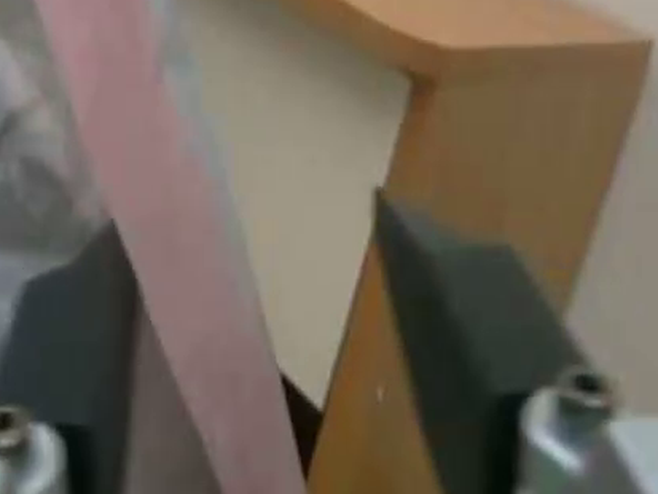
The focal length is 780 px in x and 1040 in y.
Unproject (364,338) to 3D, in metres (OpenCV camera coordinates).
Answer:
(0.016, 0.035, 0.412)

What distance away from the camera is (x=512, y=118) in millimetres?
449

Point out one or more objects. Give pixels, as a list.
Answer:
- rim band (139, 133)

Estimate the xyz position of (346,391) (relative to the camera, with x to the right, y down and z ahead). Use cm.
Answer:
(0.7, 5.7, 42.2)

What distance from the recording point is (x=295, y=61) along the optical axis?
0.405 metres

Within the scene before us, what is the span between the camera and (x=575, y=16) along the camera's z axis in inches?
22.81

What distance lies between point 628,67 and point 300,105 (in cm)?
29.2

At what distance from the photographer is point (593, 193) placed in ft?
2.072

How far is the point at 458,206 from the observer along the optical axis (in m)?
0.436

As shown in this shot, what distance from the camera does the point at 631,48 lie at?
0.577 meters

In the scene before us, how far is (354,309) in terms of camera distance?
409mm

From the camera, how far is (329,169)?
405 mm
